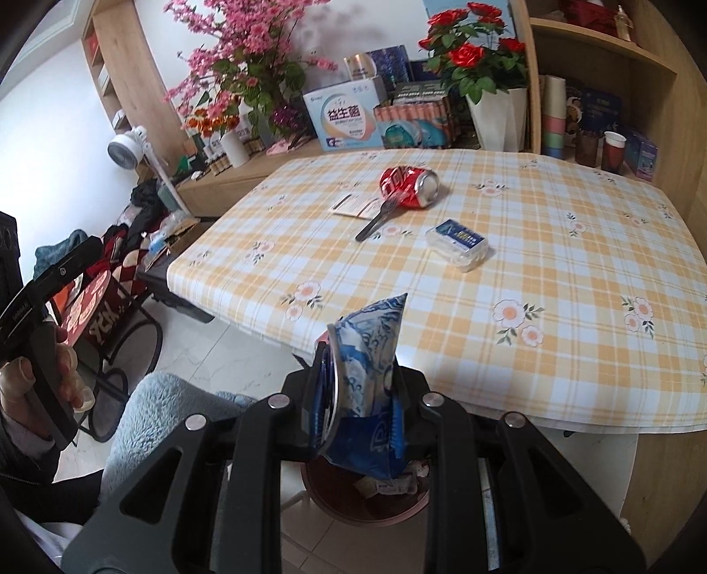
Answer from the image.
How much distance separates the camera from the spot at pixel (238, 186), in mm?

1149 mm.

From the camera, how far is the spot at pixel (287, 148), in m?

1.104 m.

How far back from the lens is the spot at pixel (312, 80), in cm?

98.3 cm.

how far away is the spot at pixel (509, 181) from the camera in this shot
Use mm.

453 mm.

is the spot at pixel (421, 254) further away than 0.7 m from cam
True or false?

False.

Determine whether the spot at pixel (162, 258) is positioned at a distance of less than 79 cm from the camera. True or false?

False.

